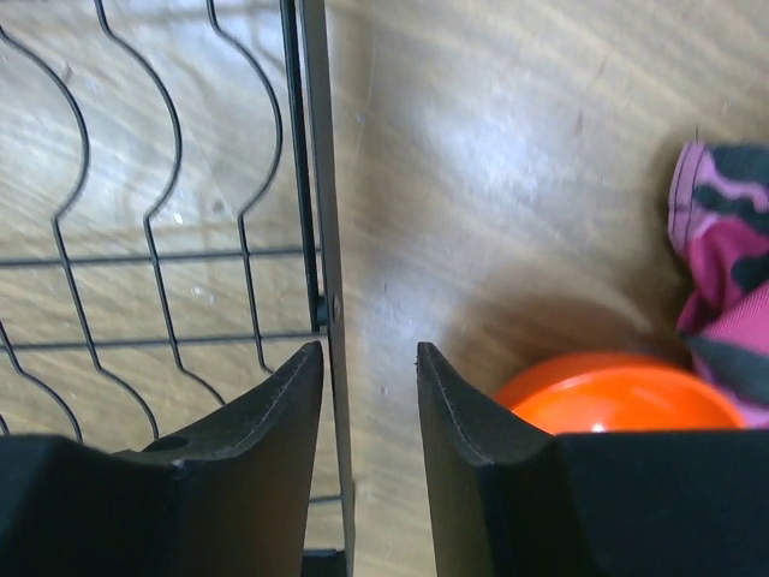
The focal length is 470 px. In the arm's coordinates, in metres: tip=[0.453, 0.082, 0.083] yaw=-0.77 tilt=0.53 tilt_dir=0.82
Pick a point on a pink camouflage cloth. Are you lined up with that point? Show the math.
Pink camouflage cloth: at (719, 192)
Going straight down, the gripper lands at: (375, 286)
Gap right in the picture ≈ 0.123 m
Gap up in the picture ≈ 0.044 m
Picture right, in the arm's axes = (cos(yaw), sin(yaw)) = (cos(-0.77), sin(-0.77)) = (0.718, -0.696)
Picture up, in the arm's axes = (-sin(yaw), cos(yaw)) = (0.696, 0.718)
Move = gap right × picture right + gap up × picture up = 0.123 × (0.718, -0.696) + 0.044 × (0.696, 0.718) = (0.119, -0.054) m
Goal = tip + move = (0.453, 0.082) + (0.119, -0.054) = (0.572, 0.028) m
Length of the move = √(0.119² + (-0.054)²) = 0.131 m
Lined up (within 0.02 m)? 0.131 ≥ 0.02, so no
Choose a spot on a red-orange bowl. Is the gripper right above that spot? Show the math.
Red-orange bowl: at (642, 393)
Going straight down, the gripper lands at: (375, 286)
Gap right in the picture ≈ 0.106 m
Gap up in the picture ≈ -0.033 m
Picture right, in the arm's axes = (cos(yaw), sin(yaw)) = (cos(-0.77), sin(-0.77)) = (0.718, -0.696)
Picture up, in the arm's axes = (-sin(yaw), cos(yaw)) = (0.696, 0.718)
Move = gap right × picture right + gap up × picture up = 0.106 × (0.718, -0.696) + (-0.033) × (0.696, 0.718) = (0.053, -0.097) m
Goal = tip + move = (0.453, 0.082) + (0.053, -0.097) = (0.506, -0.015) m
Length of the move = √(0.053² + (-0.097)²) = 0.111 m
Lined up (within 0.02 m)? 0.111 ≥ 0.02, so no
